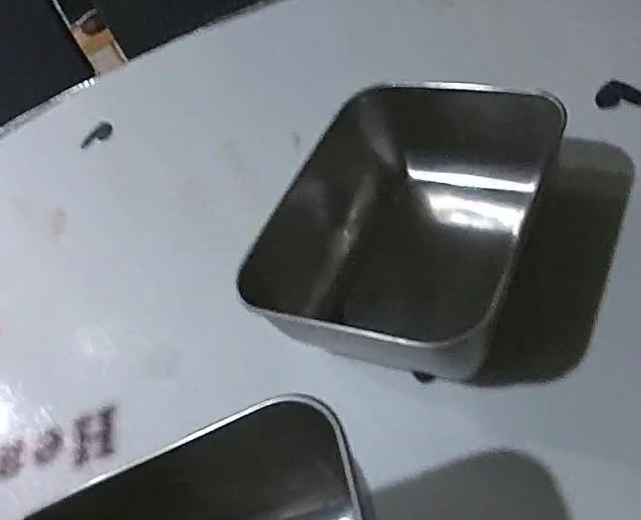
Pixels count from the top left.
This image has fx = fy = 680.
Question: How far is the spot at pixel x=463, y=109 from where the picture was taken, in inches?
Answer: 10.6

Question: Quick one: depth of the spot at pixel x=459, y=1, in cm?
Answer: 42.0

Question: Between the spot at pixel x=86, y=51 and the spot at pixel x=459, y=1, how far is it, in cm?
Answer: 65.2

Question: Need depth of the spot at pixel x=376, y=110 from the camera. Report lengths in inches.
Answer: 11.1

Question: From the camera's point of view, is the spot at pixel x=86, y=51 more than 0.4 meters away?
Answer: yes

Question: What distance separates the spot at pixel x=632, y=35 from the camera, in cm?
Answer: 34.7

